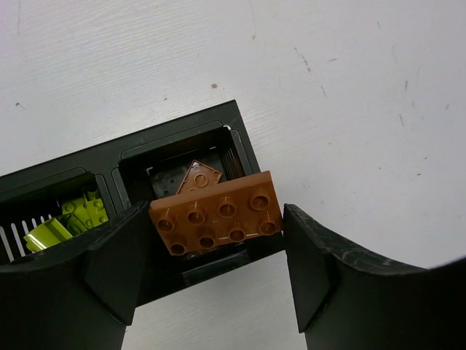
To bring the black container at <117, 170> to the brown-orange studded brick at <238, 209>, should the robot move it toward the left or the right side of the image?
Right

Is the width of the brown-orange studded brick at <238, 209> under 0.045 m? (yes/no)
Yes

